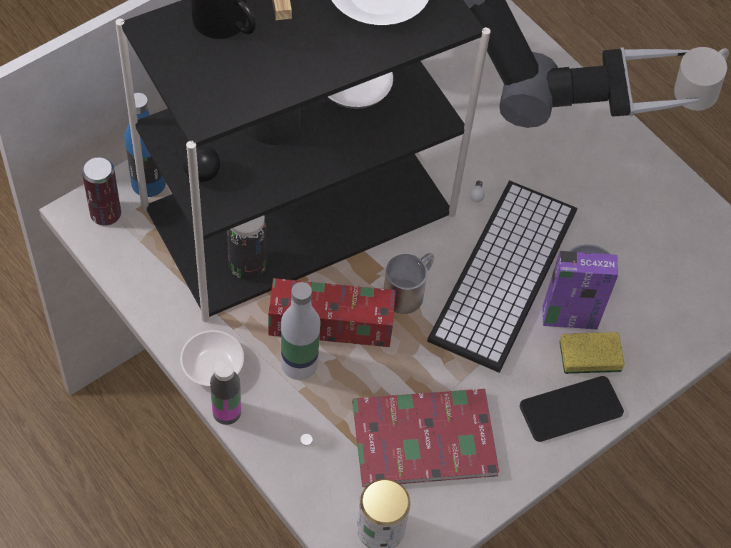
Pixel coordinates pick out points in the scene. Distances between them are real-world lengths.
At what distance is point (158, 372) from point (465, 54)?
1.04m

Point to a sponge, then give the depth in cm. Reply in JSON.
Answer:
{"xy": [592, 352], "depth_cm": 235.9}

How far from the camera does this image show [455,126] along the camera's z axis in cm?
231.0

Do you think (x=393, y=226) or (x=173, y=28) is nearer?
(x=173, y=28)

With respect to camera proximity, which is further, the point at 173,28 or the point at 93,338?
the point at 93,338

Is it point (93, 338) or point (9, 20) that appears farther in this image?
point (9, 20)

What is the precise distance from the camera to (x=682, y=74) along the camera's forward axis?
244.1 centimetres

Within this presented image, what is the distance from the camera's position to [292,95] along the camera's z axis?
2.03 m

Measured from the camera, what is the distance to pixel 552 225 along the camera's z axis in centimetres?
250.0

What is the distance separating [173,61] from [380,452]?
2.245 ft

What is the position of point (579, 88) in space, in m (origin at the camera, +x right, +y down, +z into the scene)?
(0.364, -0.315, 2.455)

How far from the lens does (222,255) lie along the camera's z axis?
243.6cm

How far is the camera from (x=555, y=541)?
3.06 metres

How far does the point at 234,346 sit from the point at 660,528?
1.21 m

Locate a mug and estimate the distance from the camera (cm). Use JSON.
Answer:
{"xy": [701, 76], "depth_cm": 243.1}

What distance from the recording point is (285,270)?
7.959 feet

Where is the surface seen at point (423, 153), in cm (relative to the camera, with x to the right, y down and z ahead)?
(10.4, -21.5, 258.4)

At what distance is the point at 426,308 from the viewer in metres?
2.42

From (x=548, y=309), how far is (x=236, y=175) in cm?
55.6
